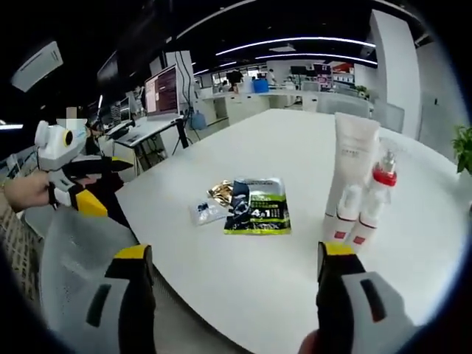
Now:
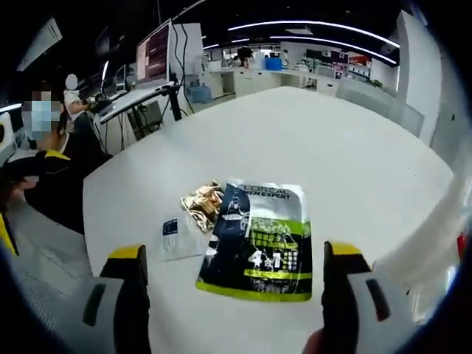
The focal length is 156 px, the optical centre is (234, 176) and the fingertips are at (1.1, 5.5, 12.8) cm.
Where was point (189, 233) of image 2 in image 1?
[215, 207]
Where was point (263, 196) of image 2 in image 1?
[256, 185]
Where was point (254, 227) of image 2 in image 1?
[253, 199]
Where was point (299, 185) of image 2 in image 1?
[279, 177]
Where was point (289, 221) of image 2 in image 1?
[273, 195]
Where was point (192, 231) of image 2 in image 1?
[217, 206]
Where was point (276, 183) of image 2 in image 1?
[264, 178]
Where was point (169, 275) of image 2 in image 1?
[206, 230]
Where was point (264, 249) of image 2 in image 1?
[259, 209]
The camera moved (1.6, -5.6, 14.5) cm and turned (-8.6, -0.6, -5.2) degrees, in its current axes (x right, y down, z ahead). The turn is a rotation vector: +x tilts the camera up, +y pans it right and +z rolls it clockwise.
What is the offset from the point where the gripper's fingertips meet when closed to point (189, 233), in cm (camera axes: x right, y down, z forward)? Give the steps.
Match in image 1: (215, 207)
Lens distortion: small
Corrected for the turn = (215, 207) rotated by (8.6, 0.6, 5.2) degrees = (215, 181)
Shift in y = 181 - 233 = -52 px
Pixels from centre = 181 - 176 = 5 px
Depth = (focal length × move down - pixels from centre × move ahead) / shift = (156 × (-5.6) - 5 × 14.5) / (-52) = (-873.6 - 72.5) / (-52) = -946.1 / (-52) = 18.2 cm
Right of the camera ≈ -5.8 cm
Down from the camera ≈ 7.2 cm
Offset = (right, down, depth) - fingertips = (-5.8, 7.2, 18.2) - (1.1, 5.5, 12.8) = (-6.9, 1.7, 5.4) cm
Between the fingers? no
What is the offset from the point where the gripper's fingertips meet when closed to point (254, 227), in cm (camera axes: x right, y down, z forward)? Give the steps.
Match in image 1: (253, 199)
Lens distortion: small
Corrected for the turn = (253, 199) rotated by (8.6, 0.6, 5.2) degrees = (253, 177)
Shift in y = 177 - 227 = -50 px
Pixels from centre = 177 - 176 = 1 px
Depth = (focal length × move down - pixels from centre × move ahead) / shift = (156 × (-5.6) - 1 × 14.5) / (-50) = (-873.6 - 14.5) / (-50) = -888.1 / (-50) = 17.8 cm
Right of the camera ≈ 2.4 cm
Down from the camera ≈ 6.1 cm
Offset = (right, down, depth) - fingertips = (2.4, 6.1, 17.8) - (1.1, 5.5, 12.8) = (1.3, 0.6, 5.0) cm
Between the fingers? no
